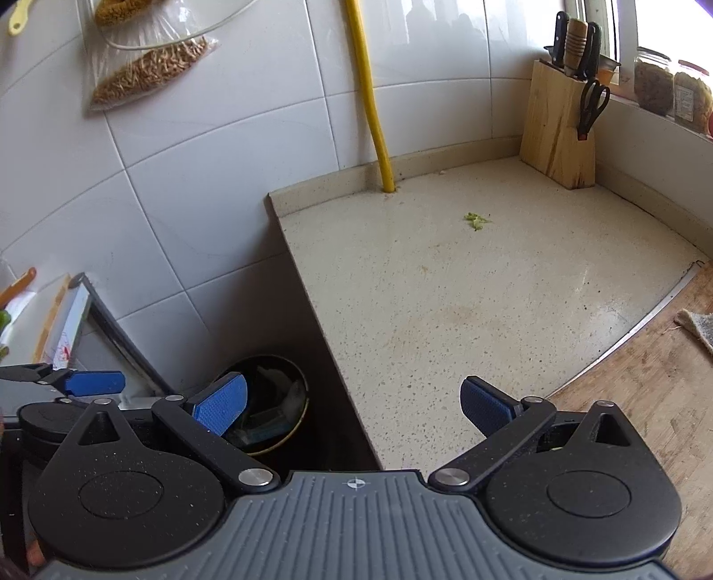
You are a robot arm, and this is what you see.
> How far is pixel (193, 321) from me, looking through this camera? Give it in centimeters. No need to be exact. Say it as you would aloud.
fifty-eight centimetres
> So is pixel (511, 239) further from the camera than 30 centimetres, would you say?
yes
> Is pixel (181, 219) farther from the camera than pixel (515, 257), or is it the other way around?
pixel (181, 219)
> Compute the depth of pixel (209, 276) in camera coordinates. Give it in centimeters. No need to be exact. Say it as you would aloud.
fifty-four centimetres
